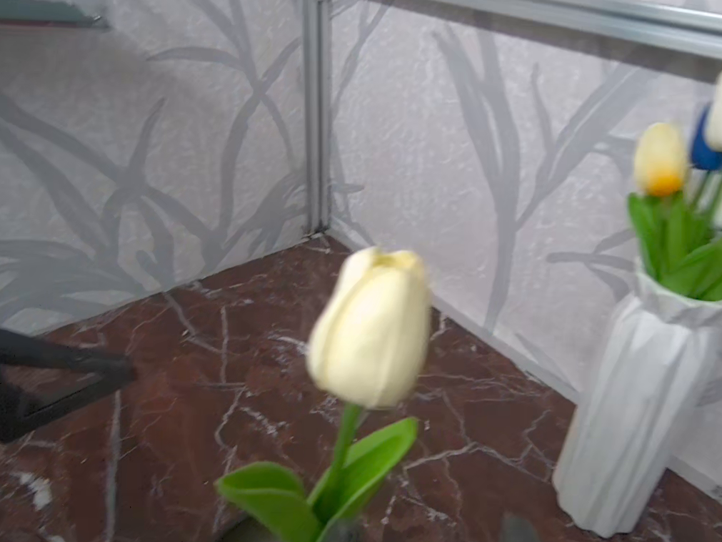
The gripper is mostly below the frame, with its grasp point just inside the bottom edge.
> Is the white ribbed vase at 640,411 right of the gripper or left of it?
Pretty sure it's right.
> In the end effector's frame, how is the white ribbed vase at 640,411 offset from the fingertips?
Move the gripper 16.9 centimeters right, 17.3 centimeters down and 21.9 centimeters forward.
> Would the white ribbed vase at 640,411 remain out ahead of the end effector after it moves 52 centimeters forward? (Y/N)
N
